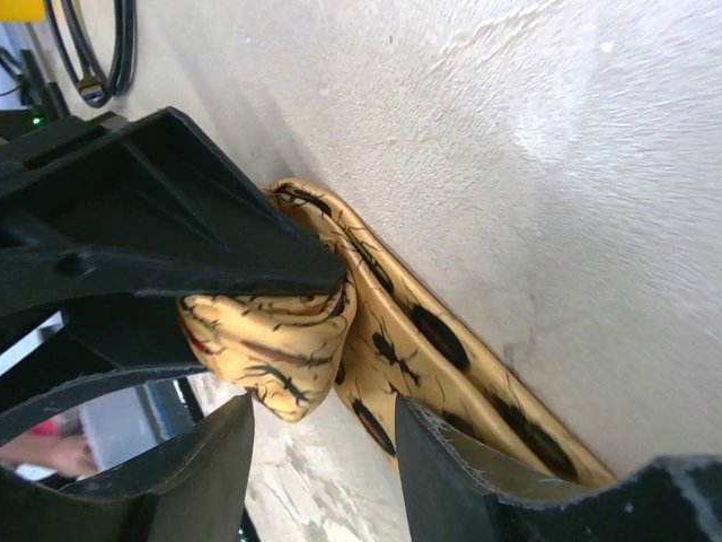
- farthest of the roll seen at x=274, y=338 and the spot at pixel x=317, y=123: the spot at pixel x=317, y=123
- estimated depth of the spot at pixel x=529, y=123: 11 cm
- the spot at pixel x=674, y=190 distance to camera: 10 cm
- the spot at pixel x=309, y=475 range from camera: 24 cm
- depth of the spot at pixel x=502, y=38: 11 cm
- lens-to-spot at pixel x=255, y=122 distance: 20 cm
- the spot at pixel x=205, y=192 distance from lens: 16 cm
